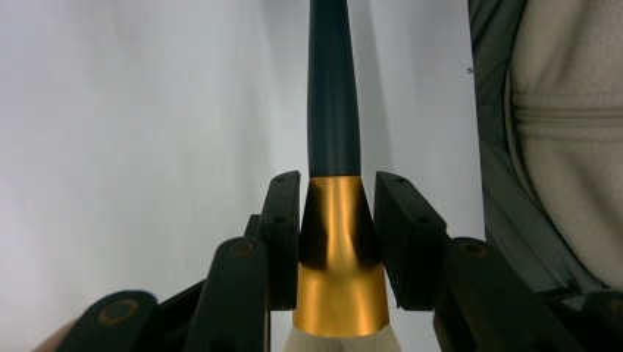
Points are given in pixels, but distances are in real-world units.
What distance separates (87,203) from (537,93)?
0.294 metres

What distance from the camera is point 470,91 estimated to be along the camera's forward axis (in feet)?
0.594

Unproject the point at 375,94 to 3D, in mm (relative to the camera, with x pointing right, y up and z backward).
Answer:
(37, 46, -181)

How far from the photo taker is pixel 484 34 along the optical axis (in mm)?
232

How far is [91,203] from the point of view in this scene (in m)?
0.191

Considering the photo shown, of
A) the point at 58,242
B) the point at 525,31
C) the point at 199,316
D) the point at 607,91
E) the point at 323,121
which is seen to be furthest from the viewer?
the point at 525,31

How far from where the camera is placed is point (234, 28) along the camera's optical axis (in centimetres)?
17.4

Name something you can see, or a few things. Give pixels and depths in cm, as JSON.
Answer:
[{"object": "gold ferrule", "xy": [338, 257], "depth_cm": 7.7}, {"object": "dark tapered handle", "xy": [332, 94], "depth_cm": 8.6}]

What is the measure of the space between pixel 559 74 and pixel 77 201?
305 millimetres

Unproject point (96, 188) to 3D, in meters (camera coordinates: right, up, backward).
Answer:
(-0.128, -0.008, -0.189)

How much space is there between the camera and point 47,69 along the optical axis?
177 millimetres

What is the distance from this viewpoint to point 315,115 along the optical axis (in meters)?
0.086

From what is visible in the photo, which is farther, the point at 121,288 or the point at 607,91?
the point at 121,288

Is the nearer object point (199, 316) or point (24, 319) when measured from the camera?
point (199, 316)

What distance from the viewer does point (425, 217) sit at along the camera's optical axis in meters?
0.073

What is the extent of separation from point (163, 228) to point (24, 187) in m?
0.086

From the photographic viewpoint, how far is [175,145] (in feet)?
0.606

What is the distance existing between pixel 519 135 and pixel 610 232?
84mm
